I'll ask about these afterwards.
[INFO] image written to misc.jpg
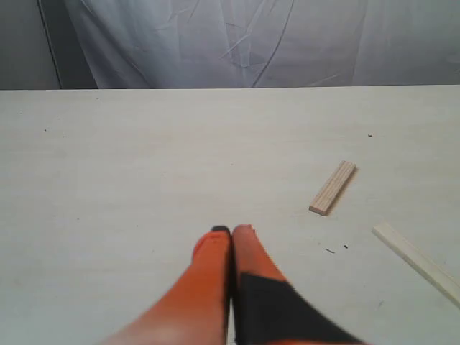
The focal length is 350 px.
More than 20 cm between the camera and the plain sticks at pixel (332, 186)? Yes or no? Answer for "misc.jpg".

Yes

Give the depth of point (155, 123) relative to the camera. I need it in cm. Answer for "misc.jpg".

55.8 cm

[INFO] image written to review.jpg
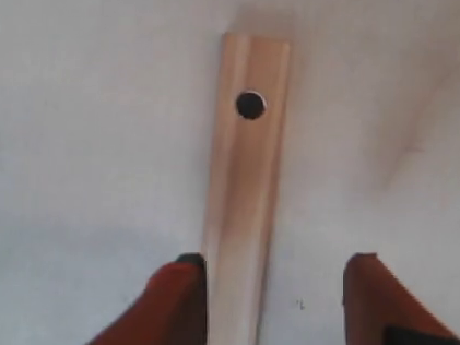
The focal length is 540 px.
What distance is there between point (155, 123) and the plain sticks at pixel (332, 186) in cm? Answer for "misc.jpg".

29.0 cm

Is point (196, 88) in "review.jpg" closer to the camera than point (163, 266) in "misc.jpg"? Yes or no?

Yes

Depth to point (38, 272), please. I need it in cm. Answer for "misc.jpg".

32.2 cm

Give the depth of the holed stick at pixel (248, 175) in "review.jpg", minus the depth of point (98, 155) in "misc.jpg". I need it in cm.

-33.3 cm

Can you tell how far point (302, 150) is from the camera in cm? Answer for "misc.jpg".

50.1 cm

